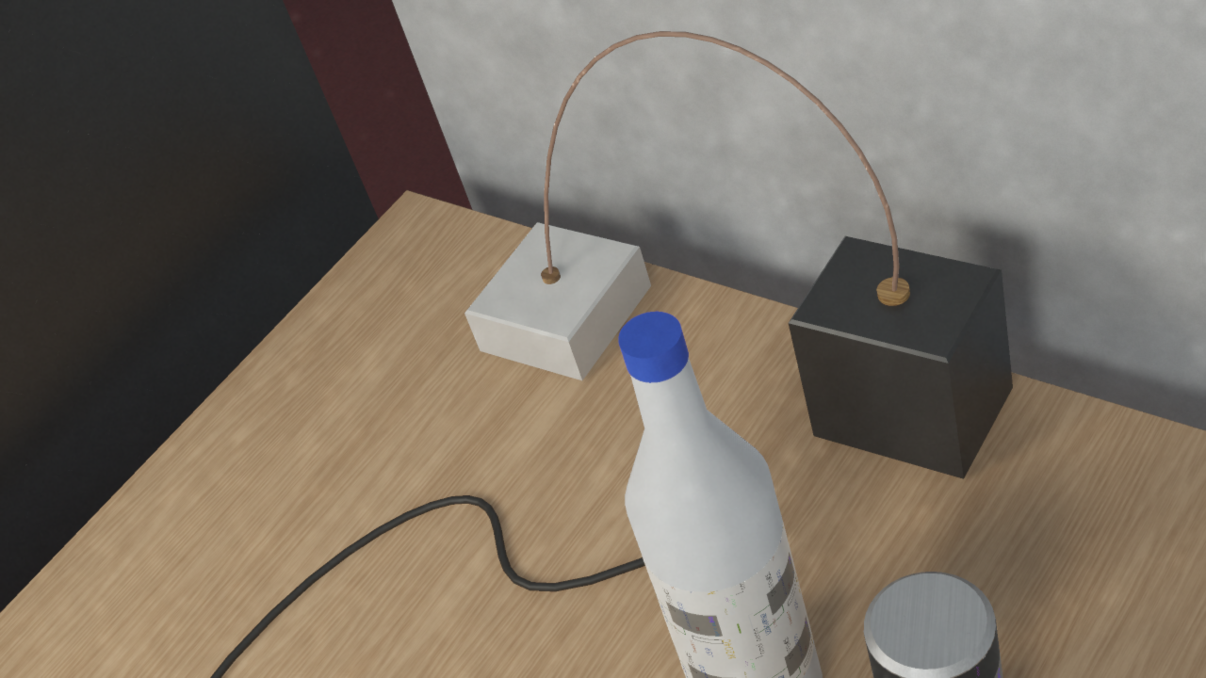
Q1. Between pixel (998, 45) and the bottle located at (709, 524), how far is it?
A1. roughly 0.372 m

Q2. Is pixel (1014, 336) at less than 0.7 m from the camera? True or false?
A2. false

Q3. Now determine: pixel (555, 306) or the bottle located at (709, 524), which is farther from the camera?
A3. pixel (555, 306)

Q4. Depth of pixel (634, 570) from the viewer?
A4. roughly 1.079 m

